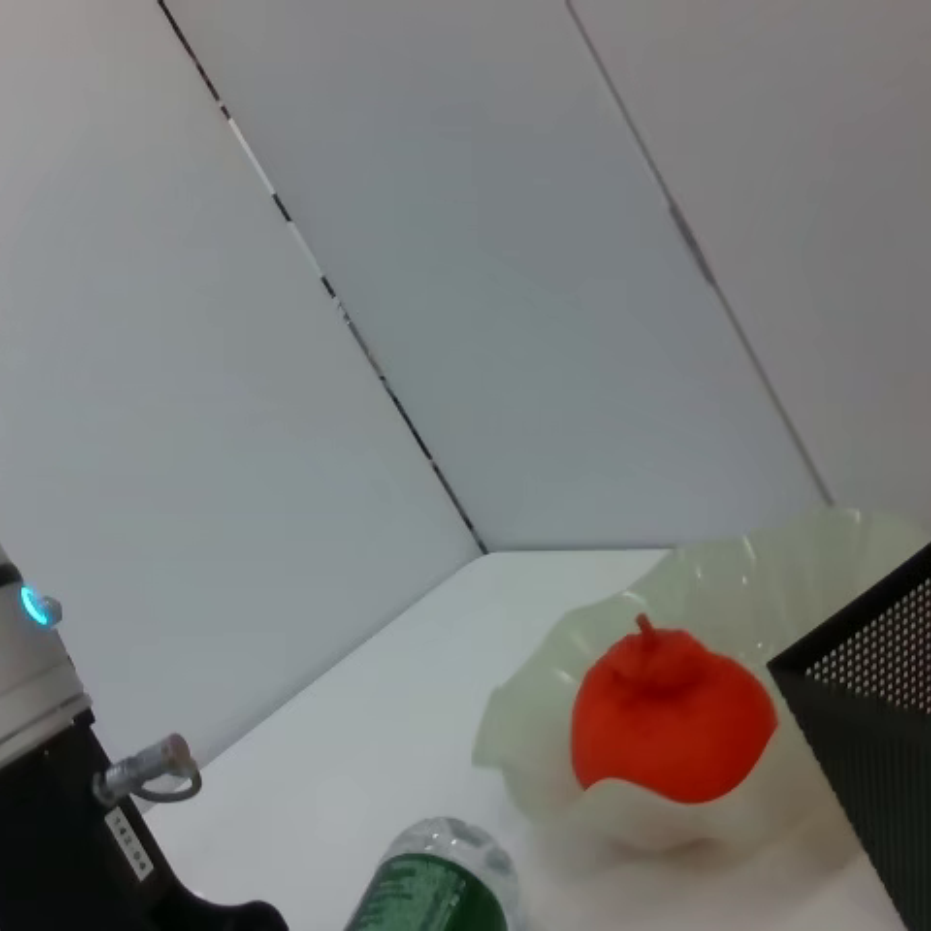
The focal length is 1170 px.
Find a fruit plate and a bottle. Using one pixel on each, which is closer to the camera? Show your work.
Fruit plate: at (749, 592), depth ~ 58.5 cm
Bottle: at (445, 877), depth ~ 44.9 cm
Comparison: 44.9 < 58.5
Answer: bottle
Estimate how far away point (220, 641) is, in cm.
92.8
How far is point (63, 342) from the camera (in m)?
0.884
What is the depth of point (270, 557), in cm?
94.6
